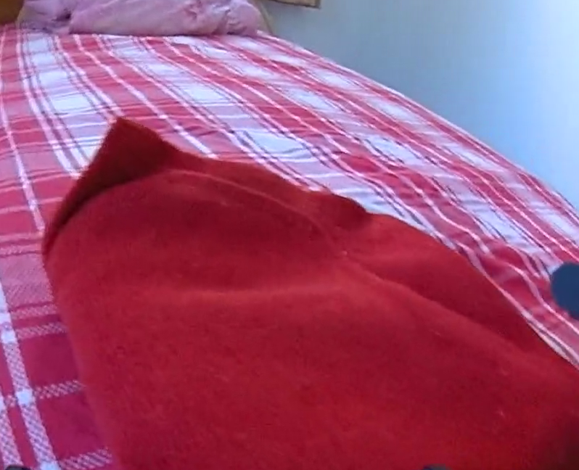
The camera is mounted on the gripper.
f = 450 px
Looking at this photo, is the spot at x=315, y=239 farther from the camera than the pink pillow at x=150, y=1? Reply YES or NO. Don't guess: give 'absent' if it isn't shown.
NO

Can you estimate how far the spot at x=418, y=124 is from the spot at x=179, y=246?
about 23.9 inches

Is there a white wall in view? Reply YES or NO.
YES

Of the spot at x=17, y=143 and the spot at x=392, y=150, which lies nearer to the camera?
the spot at x=17, y=143

Any red knitted garment in view? Reply YES or NO.
YES

